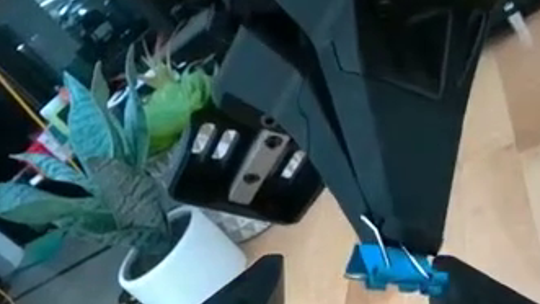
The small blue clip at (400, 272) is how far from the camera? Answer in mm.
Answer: Approx. 95 mm.
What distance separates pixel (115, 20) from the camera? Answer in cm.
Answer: Approx. 345.0 cm.
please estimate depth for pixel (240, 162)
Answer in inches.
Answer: Approx. 8.0 in.
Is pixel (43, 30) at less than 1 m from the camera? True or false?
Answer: False.
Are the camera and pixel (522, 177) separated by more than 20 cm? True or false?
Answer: True.
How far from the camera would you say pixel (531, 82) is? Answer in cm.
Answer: Approx. 43.0 cm.
